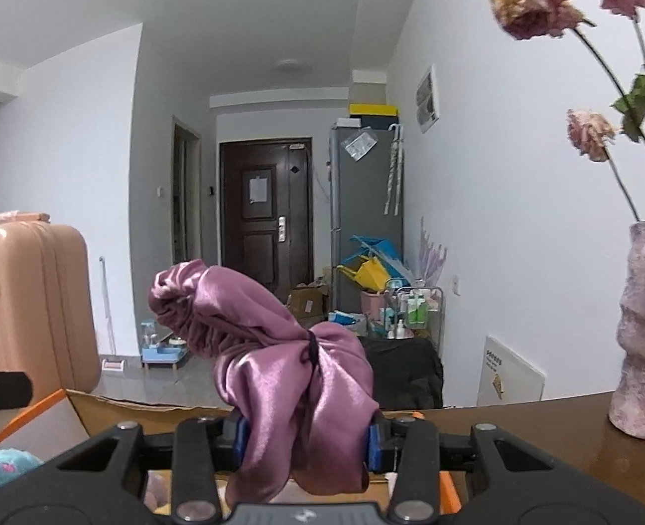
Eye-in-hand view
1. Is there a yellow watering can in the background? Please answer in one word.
Yes
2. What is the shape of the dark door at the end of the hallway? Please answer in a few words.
Tall and rectangular
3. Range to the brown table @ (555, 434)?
1.0 feet
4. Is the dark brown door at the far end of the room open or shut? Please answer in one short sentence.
The dark brown door is shut.
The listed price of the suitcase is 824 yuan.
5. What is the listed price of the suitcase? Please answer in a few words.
824 yuan
